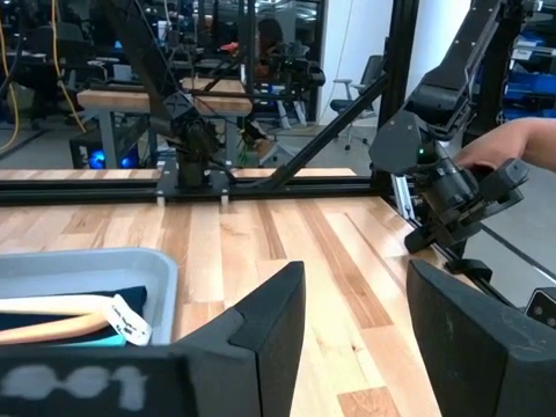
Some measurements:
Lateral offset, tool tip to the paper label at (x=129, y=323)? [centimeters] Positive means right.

-19.3

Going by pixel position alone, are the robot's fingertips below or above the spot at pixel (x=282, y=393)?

above

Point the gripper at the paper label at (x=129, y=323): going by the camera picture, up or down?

down

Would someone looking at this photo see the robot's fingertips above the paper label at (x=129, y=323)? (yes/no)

yes

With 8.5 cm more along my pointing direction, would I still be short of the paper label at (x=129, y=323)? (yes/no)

yes

